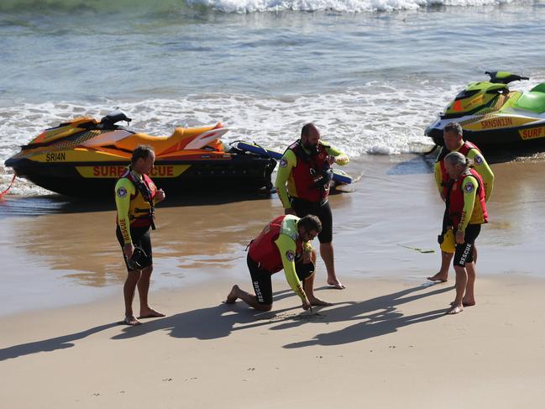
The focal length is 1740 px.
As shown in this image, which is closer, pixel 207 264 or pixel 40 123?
pixel 207 264

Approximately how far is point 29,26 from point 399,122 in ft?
55.2

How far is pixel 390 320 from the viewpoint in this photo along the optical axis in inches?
531

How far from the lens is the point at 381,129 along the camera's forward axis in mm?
28500

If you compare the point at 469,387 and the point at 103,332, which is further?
the point at 103,332

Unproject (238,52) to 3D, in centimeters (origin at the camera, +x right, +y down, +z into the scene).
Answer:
(-77, -348, 3981)

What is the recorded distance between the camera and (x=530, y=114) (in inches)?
1007

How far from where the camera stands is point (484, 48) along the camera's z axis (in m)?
41.8

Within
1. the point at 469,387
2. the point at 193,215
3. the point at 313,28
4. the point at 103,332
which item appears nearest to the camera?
the point at 469,387

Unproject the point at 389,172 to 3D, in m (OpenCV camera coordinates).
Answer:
(1.63, -0.45, 24.33)

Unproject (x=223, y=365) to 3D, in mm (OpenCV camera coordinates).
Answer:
(-326, 1079, 11641)

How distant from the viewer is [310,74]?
36.2 meters

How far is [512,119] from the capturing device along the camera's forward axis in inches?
990

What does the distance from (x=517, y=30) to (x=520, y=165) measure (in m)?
22.5

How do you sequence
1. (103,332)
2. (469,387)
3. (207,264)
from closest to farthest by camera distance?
(469,387), (103,332), (207,264)

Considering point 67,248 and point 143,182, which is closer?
point 143,182

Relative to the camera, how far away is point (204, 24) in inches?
1822

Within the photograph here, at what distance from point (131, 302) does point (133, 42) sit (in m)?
28.6

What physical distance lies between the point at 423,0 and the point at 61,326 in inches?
1642

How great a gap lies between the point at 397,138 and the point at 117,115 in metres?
7.67

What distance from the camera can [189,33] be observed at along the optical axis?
145ft

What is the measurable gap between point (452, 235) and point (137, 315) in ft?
8.72

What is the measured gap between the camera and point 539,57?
39875mm
